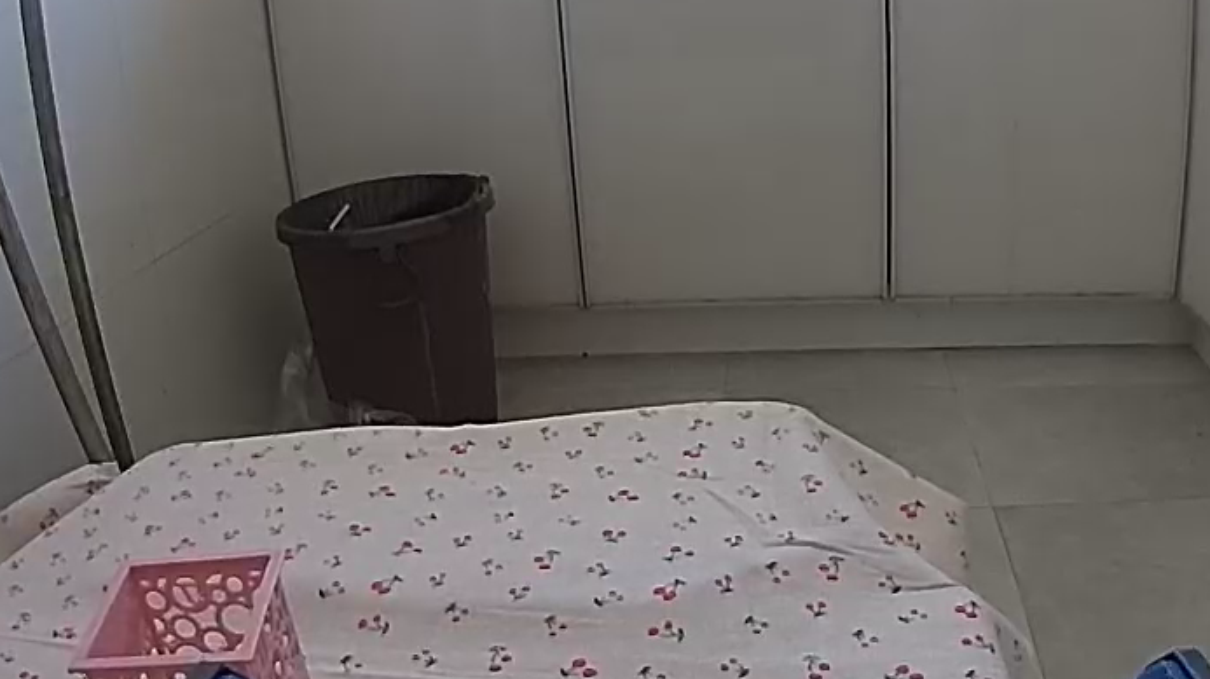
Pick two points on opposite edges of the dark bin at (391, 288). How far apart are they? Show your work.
Actual size ≈ 22.1 cm
Edge pixels: (301, 303), (489, 297)
Apparent size = √((489 - 301)² + (303 - 297)²) = 188 px
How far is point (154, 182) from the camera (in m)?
1.061
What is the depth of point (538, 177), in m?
1.374
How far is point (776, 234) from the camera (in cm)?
138.9
